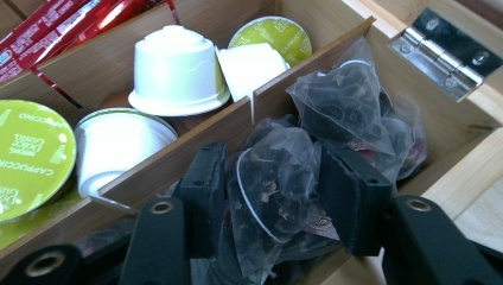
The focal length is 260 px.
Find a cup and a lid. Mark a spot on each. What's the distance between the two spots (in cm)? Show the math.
Cup: pixel (180, 89), depth ~ 11.9 cm
Lid: pixel (37, 139), depth ~ 10.8 cm
Gap in the image plane ~ 6.2 cm
Depth gap = 11.9 - 10.8 = 1.1 cm
Straight-line distance = sqrt(gap in the image plane**2 + depth gap**2) = sqrt(6.2**2 + 1.1**2) = 6.3 cm
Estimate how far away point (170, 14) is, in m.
0.13
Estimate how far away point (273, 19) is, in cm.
14.2
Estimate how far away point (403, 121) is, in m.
0.12
